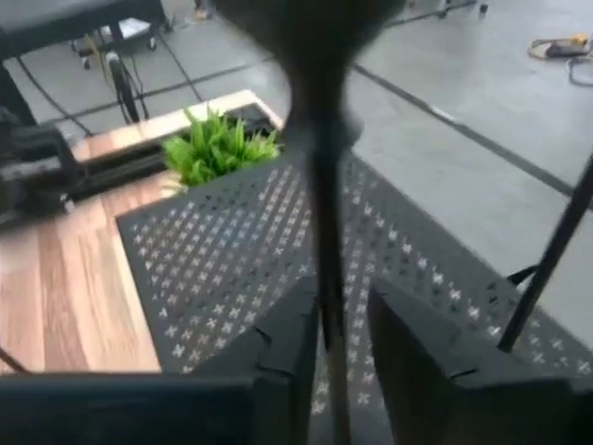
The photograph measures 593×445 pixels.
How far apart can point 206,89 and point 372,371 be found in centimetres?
286.2

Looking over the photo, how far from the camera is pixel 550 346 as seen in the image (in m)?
0.221

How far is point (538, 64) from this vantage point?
8.686 feet

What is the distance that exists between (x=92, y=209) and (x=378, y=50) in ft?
9.483

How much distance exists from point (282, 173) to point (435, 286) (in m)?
0.169

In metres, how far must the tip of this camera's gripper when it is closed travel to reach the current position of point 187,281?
0.195

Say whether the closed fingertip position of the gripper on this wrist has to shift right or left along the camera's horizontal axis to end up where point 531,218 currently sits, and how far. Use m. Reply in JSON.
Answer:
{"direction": "right", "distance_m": 0.958}

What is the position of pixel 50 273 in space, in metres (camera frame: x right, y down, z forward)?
(-0.295, 0.061, 0.486)

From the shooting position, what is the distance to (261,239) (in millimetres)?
305

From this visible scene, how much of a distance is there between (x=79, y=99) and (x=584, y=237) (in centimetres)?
303.0

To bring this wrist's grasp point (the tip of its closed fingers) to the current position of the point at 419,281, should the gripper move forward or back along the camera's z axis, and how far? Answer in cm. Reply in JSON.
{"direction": "forward", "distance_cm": 15.5}

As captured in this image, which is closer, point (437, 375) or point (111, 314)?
point (437, 375)

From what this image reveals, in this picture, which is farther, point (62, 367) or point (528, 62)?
point (528, 62)

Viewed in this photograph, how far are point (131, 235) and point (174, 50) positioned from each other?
137.96 inches

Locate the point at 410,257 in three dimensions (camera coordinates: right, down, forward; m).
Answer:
(0.080, 0.025, 0.279)

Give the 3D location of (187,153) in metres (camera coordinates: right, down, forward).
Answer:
(-0.109, -0.068, 0.406)

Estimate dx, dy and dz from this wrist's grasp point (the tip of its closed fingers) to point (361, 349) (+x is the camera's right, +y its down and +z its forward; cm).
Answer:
(2.5, 5.4, 12.3)

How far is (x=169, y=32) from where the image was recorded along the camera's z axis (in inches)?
145.52

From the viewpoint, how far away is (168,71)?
3079 mm

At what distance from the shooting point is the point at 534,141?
6.642ft

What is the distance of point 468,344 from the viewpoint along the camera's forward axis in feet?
0.219

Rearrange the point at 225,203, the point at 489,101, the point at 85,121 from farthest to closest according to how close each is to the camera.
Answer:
the point at 85,121, the point at 489,101, the point at 225,203

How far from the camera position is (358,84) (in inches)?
103.69

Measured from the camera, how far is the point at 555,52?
2.722m

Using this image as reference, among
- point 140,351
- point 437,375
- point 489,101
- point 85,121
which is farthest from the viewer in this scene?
point 85,121

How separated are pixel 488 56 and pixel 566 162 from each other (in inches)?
49.95

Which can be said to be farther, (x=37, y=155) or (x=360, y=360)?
(x=37, y=155)
